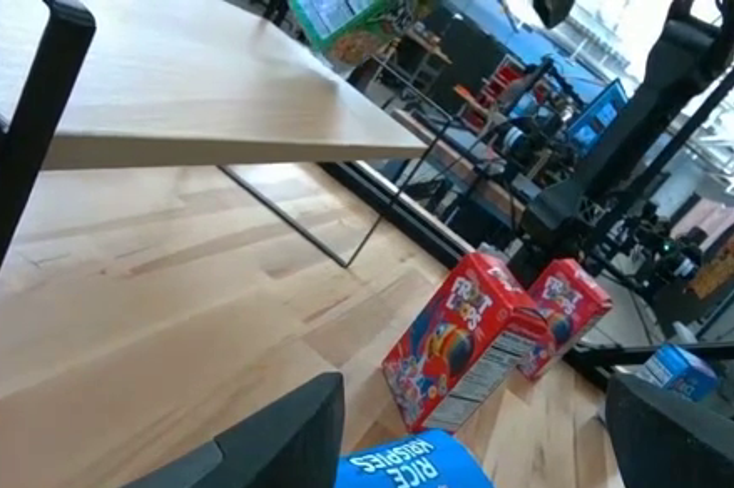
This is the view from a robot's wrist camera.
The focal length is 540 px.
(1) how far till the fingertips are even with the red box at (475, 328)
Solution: About 25.0 centimeters.
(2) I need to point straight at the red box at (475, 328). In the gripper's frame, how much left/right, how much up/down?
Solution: 1.8 centimeters right, then 8.7 centimeters down.
